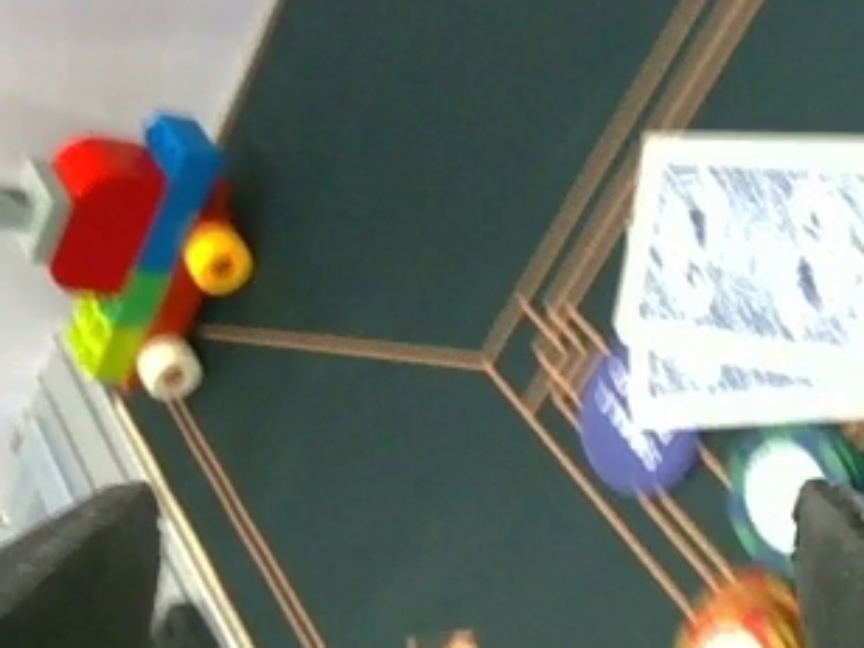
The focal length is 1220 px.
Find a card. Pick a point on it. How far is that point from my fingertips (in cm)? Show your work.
Where the fingertips would meet: at (466, 575), depth: about 14.8 cm
Card: at (770, 214), depth: about 35.3 cm
Forward = object depth - fingertip depth = 35.3 - 14.8 = 20.5 cm
Right of the fingertips: about 8.5 cm
Down from the fingertips: about -6.8 cm
Straight-line distance = sqrt(forward^2 + right^2 + down^2) = sqrt(20.5^2 + 8.5^2 + (-6.8)^2) = 23.2 cm
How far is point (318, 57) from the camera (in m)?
0.523
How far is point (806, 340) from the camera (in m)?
0.342
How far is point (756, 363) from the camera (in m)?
0.352
